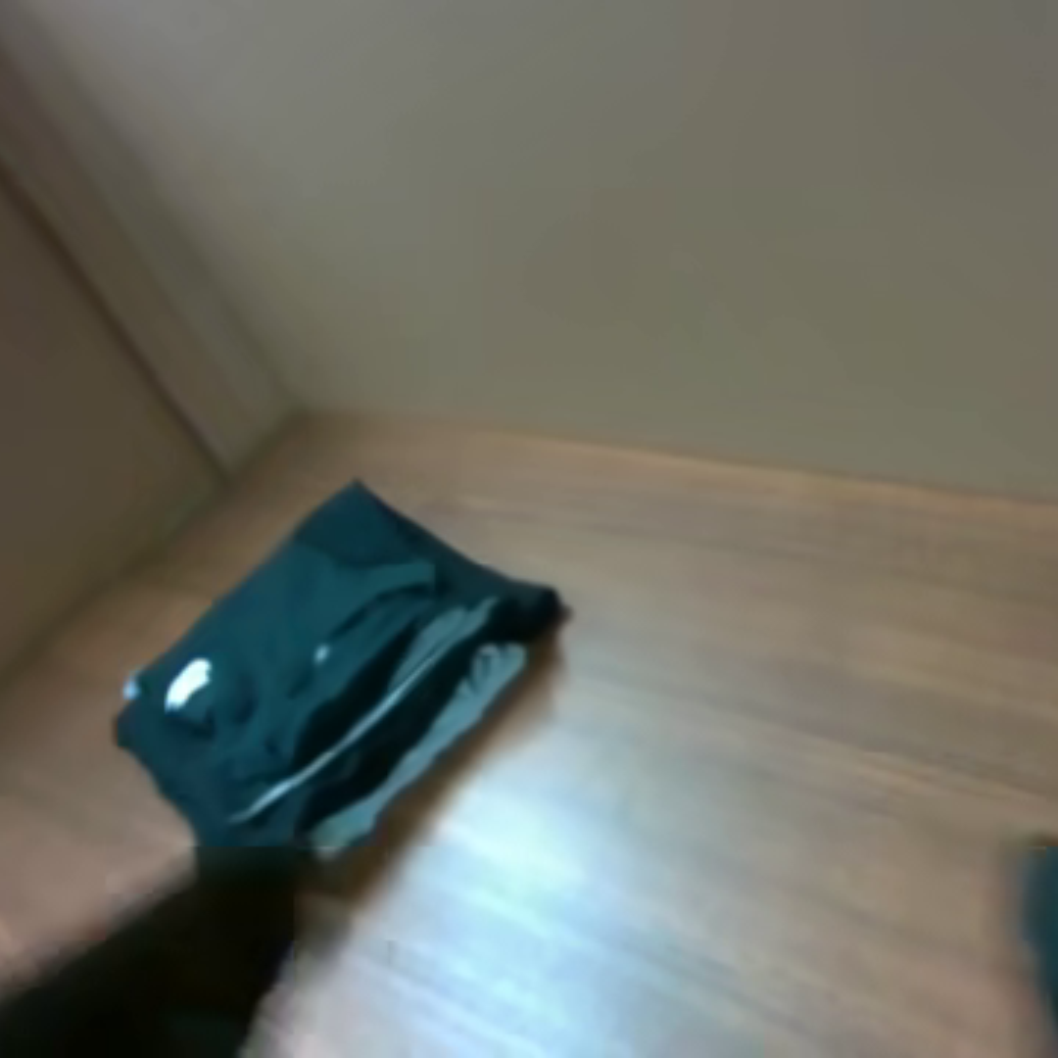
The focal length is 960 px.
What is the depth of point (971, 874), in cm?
50.9
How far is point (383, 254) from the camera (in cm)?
82.7
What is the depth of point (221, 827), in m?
0.596
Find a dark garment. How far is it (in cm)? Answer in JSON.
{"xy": [301, 689], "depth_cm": 64.2}
